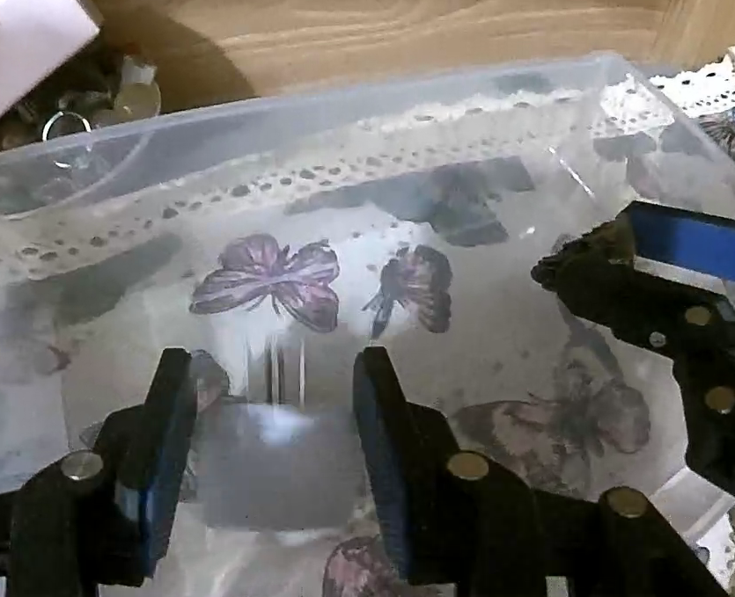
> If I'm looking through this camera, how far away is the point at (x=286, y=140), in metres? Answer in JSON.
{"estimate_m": 0.183}
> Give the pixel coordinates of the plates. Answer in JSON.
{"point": null}
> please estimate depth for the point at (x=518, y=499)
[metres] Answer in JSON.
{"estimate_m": 0.073}
